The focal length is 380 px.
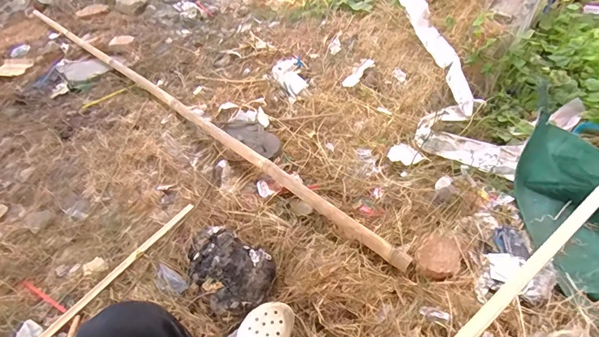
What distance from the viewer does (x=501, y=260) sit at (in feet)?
2.93

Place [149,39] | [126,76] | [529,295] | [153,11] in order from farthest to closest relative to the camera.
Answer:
[153,11] > [149,39] > [126,76] > [529,295]

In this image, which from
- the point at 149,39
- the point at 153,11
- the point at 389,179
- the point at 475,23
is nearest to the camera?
the point at 389,179

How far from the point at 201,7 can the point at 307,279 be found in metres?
1.97

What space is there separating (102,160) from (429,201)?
1013 millimetres

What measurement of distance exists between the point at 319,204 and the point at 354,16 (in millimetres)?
1104

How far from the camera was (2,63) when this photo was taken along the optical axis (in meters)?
1.92

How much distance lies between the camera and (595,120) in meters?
1.15

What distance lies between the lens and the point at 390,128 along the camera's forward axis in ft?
4.08

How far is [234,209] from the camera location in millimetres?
1082

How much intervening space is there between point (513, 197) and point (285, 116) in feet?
2.46

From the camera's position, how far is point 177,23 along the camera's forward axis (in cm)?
209.9

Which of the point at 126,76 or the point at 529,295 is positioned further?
the point at 126,76

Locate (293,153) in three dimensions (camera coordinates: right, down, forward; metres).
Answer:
(-0.018, -0.049, 1.222)

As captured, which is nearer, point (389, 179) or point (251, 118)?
point (389, 179)

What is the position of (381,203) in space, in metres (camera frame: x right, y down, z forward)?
(0.228, 0.098, 1.053)

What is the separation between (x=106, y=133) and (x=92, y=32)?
106.5 cm

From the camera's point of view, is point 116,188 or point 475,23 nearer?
point 116,188

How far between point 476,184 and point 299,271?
54.1 cm

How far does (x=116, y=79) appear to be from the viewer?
5.240 feet

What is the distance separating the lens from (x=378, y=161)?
3.831 feet

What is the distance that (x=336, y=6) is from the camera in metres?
1.90

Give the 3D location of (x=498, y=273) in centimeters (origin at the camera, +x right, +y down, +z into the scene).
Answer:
(45.5, 23.9, 86.8)
